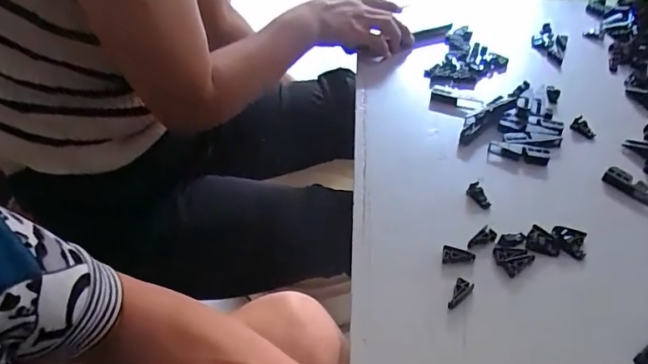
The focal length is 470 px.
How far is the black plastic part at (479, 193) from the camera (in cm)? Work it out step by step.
Edge pixels: (470, 183), (487, 209)
Physical size: about 3.1 cm
Apparent size = sqrt((487 - 470)^2 + (209 - 183)^2) = 31 px
Depth = focal length * physical size / apparent size = 470 * 3.1 / 31 = 47.0 cm
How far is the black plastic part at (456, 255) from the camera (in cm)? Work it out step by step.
Edge pixels: (442, 254), (475, 256)
Physical size: about 3.0 cm
Apparent size = sqrt((475 - 442)^2 + (256 - 254)^2) = 33 px
Depth = focal length * physical size / apparent size = 470 * 3.0 / 33 = 42.7 cm
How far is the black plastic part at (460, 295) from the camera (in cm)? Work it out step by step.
Edge pixels: (462, 277), (450, 310)
Physical size: about 3.0 cm
Apparent size = sqrt((462 - 450)^2 + (310 - 277)^2) = 35 px
Depth = focal length * physical size / apparent size = 470 * 3.0 / 35 = 40.3 cm
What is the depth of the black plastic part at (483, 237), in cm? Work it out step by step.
Edge pixels: (469, 249), (492, 228)
Physical size: about 2.8 cm
Apparent size = sqrt((492 - 469)^2 + (249 - 228)^2) = 31 px
Depth = focal length * physical size / apparent size = 470 * 2.8 / 31 = 42.5 cm
